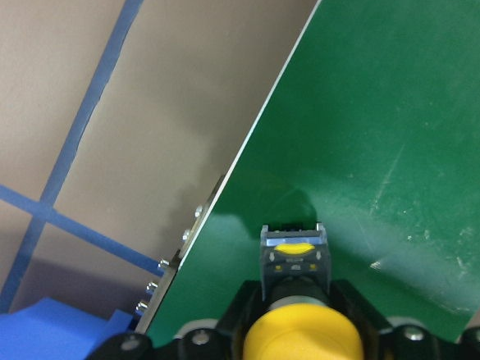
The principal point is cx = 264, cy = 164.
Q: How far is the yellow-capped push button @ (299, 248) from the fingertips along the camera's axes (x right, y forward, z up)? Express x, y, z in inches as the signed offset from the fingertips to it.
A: 0.1, -0.2, 0.9
